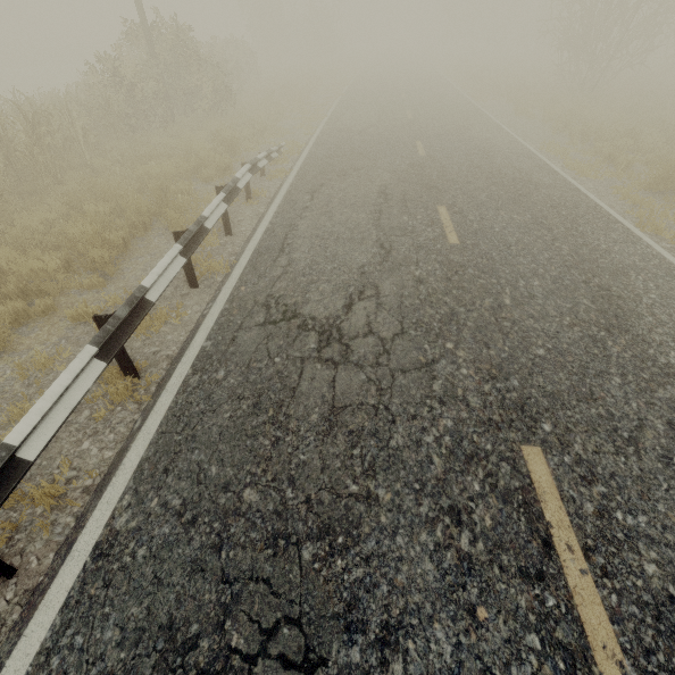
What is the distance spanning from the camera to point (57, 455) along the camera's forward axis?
357cm

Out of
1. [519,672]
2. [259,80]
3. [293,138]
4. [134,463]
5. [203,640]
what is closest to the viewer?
[519,672]

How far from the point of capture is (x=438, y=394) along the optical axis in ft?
12.4

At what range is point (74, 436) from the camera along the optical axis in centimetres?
373

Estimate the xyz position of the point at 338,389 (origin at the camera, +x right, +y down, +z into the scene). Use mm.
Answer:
(6, 552, 3872)

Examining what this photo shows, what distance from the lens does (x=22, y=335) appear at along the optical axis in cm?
500

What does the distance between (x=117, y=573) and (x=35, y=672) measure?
1.97 ft

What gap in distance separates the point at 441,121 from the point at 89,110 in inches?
512

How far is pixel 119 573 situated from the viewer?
2620 mm

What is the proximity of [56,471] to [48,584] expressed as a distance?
1132mm

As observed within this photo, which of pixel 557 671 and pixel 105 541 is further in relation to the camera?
pixel 105 541

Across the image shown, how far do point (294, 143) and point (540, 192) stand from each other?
8.20 metres

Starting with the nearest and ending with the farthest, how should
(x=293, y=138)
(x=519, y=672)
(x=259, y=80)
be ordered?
(x=519, y=672) < (x=293, y=138) < (x=259, y=80)

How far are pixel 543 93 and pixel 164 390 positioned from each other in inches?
975

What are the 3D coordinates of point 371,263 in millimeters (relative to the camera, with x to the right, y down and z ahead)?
(545, -1210, 5933)

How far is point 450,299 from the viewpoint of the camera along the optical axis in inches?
201

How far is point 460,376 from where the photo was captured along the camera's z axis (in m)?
3.96

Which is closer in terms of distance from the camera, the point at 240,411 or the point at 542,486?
the point at 542,486

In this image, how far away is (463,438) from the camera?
3.37 m

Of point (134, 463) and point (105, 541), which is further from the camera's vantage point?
point (134, 463)

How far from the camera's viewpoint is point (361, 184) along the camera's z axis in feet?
29.4

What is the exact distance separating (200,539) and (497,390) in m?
3.07

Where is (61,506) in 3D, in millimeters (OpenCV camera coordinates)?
(-2411, 1477, 3152)
